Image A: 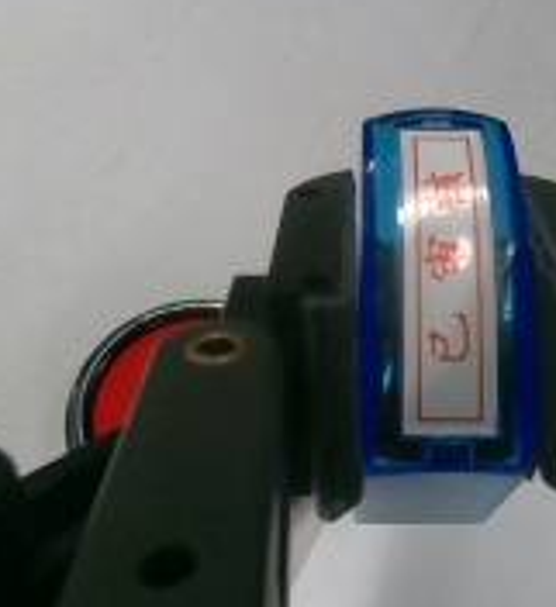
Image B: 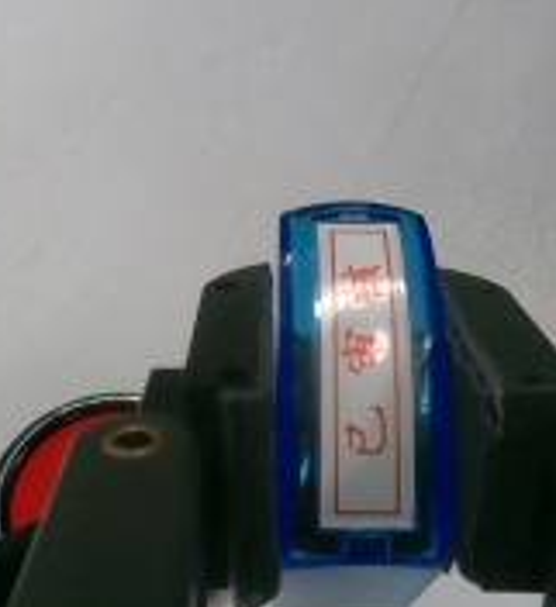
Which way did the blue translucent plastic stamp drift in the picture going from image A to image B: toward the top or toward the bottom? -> Toward the bottom.
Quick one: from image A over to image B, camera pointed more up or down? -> Up.
